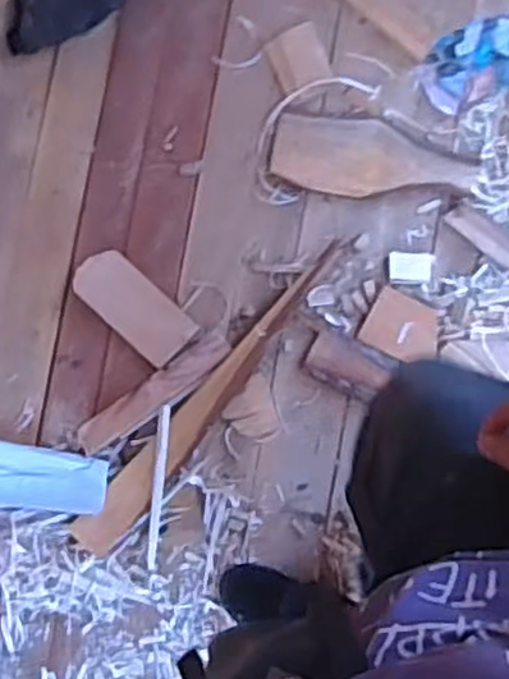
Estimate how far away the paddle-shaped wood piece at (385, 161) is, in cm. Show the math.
Opposite edges: (268, 156), (476, 166)
True size ≈ 33.3 cm
Apparent size = √((476 - 268)² + (166 - 156)²) = 208 px
Focal length ≈ 840 px
Depth = focal length · true size / apparent size = 840 · 33.3 / 208 = 134.5 cm
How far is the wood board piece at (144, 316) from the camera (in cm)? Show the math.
Opposite edges: (83, 262), (181, 352)
True size ≈ 21.6 cm
Apparent size = √((181 - 83)² + (352 - 262)²) = 133 px
Depth = focal length · true size / apparent size = 840 · 21.6 / 133 = 136.4 cm
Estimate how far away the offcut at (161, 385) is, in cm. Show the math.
Opposite edges: (80, 451), (227, 341)
True size ≈ 29.4 cm
Apparent size = √((227 - 80)² + (451 - 341)²) = 184 px
Depth = focal length · true size / apparent size = 840 · 29.4 / 184 = 134.2 cm
